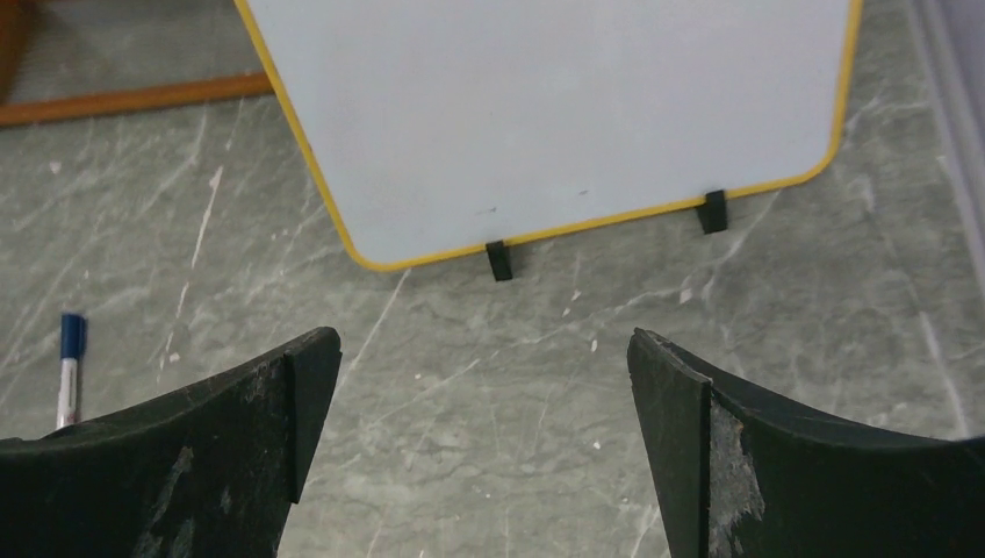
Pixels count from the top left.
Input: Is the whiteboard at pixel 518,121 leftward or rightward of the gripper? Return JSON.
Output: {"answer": "right"}
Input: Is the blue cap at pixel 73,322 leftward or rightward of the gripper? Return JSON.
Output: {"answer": "left"}
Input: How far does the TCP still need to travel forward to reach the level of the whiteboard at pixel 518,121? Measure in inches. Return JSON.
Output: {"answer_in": 7.9}
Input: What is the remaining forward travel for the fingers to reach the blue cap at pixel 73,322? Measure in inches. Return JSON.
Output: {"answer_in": 6.0}
